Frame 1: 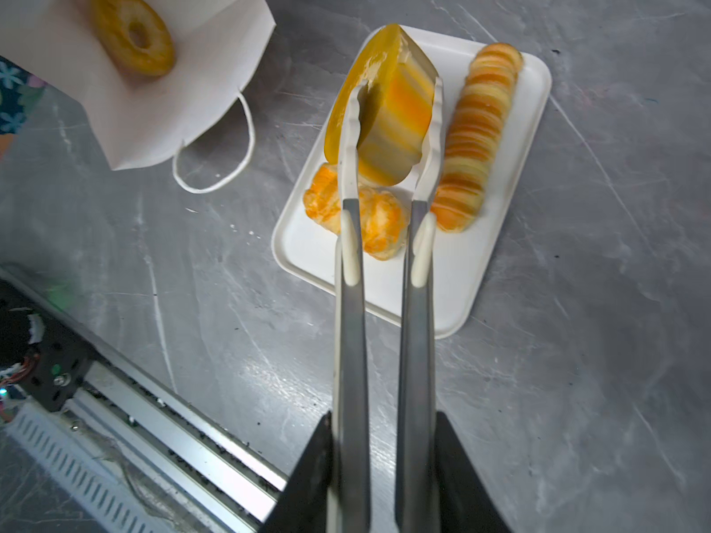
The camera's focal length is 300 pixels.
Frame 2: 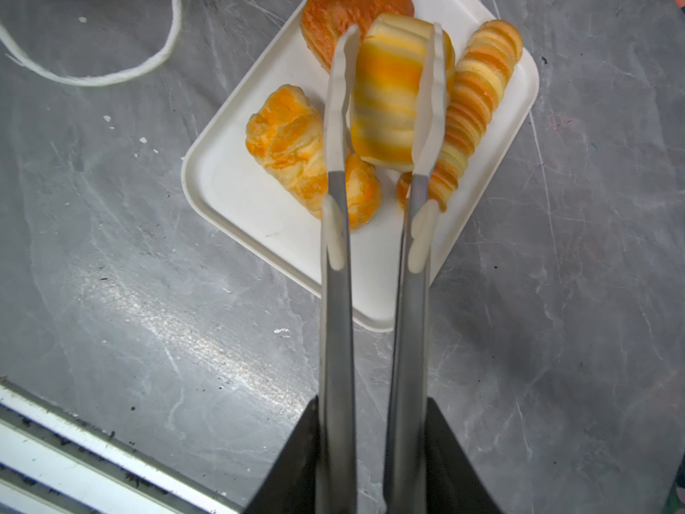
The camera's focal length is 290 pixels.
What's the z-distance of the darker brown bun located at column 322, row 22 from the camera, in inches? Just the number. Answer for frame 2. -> 9
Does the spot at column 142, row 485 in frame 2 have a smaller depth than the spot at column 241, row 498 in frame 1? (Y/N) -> Y
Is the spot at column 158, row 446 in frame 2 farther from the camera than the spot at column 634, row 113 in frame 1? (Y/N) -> N
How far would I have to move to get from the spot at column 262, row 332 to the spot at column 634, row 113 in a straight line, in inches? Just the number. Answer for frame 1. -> 17
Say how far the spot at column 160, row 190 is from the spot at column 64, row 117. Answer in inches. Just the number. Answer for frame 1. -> 9
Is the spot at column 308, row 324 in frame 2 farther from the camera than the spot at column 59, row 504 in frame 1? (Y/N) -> N
